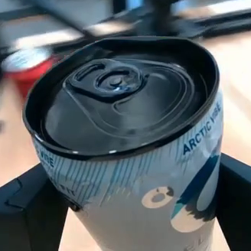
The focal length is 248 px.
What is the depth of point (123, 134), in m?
0.06
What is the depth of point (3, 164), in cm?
35.0
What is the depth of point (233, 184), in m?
0.08
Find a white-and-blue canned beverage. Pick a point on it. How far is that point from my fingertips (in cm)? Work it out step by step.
Where the fingertips would meet: at (141, 156), depth ≈ 10.9 cm
White-and-blue canned beverage: at (127, 129), depth ≈ 6.4 cm
Forward = object depth - fingertip depth = 6.4 - 10.9 = -4.5 cm
Right of the fingertips ≈ -0.8 cm
Down from the fingertips ≈ -1.5 cm
Straight-line distance = sqrt(forward^2 + right^2 + down^2) = sqrt((-4.5)^2 + (-0.8)^2 + (-1.5)^2) = 4.8 cm
